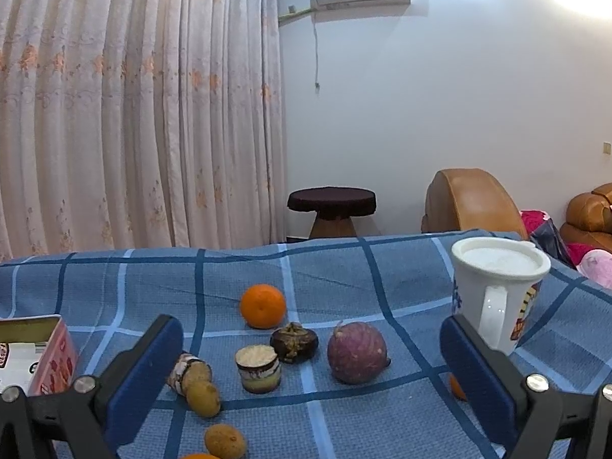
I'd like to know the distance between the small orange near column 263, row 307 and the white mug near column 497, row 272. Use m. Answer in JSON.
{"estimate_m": 0.222}
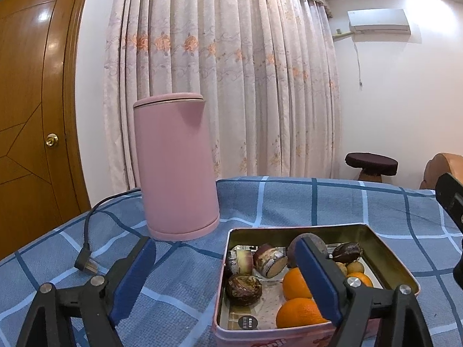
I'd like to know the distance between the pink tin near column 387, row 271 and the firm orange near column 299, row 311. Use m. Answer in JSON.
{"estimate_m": 0.141}
